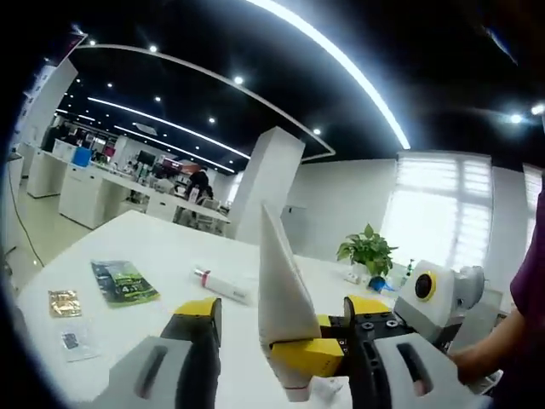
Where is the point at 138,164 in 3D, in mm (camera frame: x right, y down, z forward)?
(-4121, -1516, 3868)

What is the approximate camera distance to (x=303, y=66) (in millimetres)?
1610

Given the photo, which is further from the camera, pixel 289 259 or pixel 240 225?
pixel 240 225

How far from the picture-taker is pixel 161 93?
258.1 centimetres

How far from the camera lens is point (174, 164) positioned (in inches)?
167.34

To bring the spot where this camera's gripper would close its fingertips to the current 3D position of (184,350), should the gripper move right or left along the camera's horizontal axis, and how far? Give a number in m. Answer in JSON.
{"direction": "left", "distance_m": 0.035}

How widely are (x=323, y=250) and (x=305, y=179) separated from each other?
70.99 inches

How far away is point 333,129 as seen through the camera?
2.751 meters

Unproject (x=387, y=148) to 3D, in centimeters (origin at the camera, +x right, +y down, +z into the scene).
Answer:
(186.2, -117.1, 257.0)

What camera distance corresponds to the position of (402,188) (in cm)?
225.2

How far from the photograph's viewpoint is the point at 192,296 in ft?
1.087

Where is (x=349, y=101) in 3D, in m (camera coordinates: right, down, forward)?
(0.938, -1.554, 1.962)

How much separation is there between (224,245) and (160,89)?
391.1 centimetres

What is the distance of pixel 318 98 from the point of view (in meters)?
2.136

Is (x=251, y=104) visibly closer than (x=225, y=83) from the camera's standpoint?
No

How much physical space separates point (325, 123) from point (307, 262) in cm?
240.5

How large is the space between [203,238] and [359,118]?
259.3cm

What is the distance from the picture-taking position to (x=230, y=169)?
17.876 ft

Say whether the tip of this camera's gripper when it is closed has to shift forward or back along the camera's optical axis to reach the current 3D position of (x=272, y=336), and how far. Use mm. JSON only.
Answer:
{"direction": "back", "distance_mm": 22}

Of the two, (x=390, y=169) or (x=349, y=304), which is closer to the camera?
(x=349, y=304)

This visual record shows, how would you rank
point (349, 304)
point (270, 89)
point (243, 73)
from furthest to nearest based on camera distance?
point (270, 89) > point (243, 73) > point (349, 304)

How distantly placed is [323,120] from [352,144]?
755 mm

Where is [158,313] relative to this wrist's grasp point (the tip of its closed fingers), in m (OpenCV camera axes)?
(-0.204, 0.114, 0.098)

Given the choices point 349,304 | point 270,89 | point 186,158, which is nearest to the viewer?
point 349,304

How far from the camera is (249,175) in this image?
122.53 inches

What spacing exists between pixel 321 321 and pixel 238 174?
5.541 m

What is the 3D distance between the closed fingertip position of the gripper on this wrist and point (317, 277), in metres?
0.851
